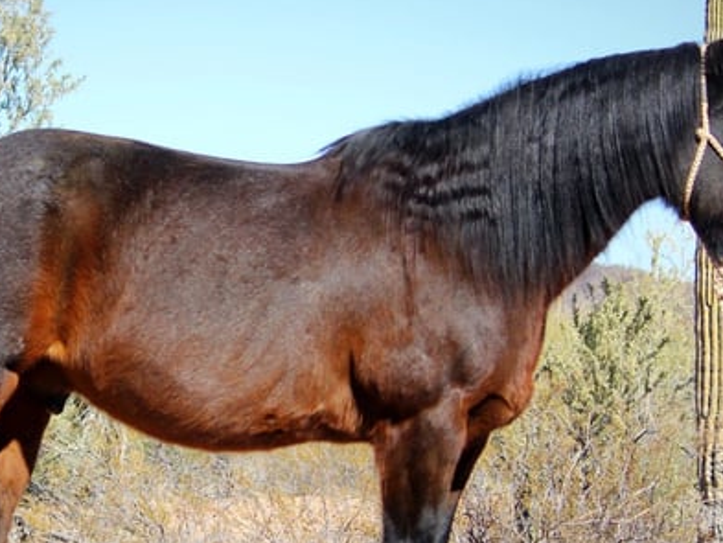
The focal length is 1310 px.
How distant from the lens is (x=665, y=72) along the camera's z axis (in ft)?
18.5

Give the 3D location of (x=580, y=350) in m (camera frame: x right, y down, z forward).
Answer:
(2.13, 0.78, 12.97)

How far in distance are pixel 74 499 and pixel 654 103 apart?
627 centimetres

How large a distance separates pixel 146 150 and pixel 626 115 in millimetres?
2042

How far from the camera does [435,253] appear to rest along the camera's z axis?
545 cm

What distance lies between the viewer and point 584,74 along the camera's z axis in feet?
18.7

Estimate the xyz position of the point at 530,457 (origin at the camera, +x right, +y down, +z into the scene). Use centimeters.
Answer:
(91, 101, 714)

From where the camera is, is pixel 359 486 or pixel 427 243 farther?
pixel 359 486

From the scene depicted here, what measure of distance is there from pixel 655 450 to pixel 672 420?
3.28 metres

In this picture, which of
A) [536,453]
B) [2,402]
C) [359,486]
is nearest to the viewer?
[2,402]

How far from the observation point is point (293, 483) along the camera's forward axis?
10539mm

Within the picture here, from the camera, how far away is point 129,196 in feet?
18.0

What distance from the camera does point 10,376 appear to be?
5.28 metres

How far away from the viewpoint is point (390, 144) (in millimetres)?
5728

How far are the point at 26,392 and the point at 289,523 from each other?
435cm

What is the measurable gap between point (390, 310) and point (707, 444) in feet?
17.6

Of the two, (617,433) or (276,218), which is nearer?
(276,218)

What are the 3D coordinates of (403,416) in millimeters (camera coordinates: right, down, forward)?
(169, 585, 5277)

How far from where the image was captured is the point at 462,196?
5554 millimetres

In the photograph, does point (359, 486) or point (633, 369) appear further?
point (633, 369)

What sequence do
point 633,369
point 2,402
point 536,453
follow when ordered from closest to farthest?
1. point 2,402
2. point 536,453
3. point 633,369

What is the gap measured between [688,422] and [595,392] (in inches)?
39.4

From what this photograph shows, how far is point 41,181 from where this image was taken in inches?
213
